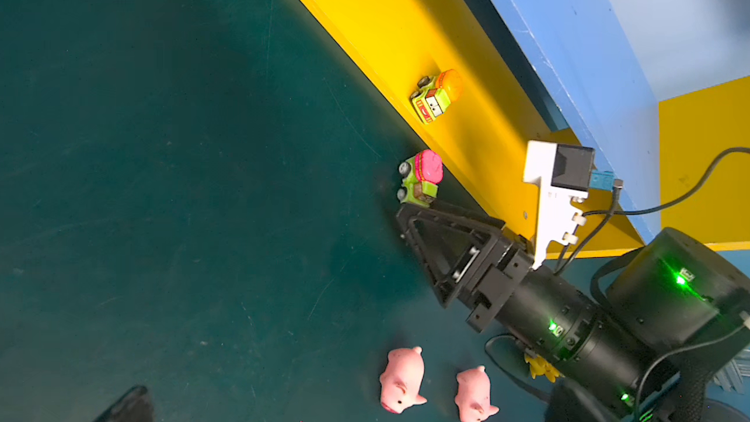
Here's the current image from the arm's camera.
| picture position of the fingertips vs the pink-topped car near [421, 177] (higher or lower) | lower |
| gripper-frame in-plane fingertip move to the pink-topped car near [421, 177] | 6.2 centimeters right; 7.5 centimeters down |
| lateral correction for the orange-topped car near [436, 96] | 7.9 centimeters right |
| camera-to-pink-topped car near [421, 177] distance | 34.5 centimeters |
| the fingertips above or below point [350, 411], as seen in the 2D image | above |
